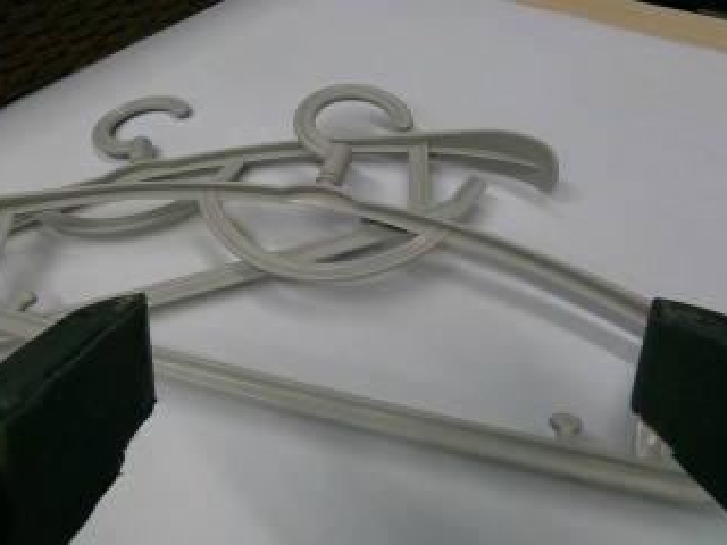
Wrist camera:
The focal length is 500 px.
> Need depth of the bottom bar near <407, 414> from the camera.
~7.4 inches
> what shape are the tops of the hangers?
curved open hooks
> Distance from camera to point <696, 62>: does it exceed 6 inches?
Yes
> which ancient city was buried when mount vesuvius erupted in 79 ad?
pompeii
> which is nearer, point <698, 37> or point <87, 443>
Point <87, 443>
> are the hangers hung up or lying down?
they're lying down on a white surface.
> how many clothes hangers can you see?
there are two hangers.
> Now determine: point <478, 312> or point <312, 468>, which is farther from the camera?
Point <478, 312>
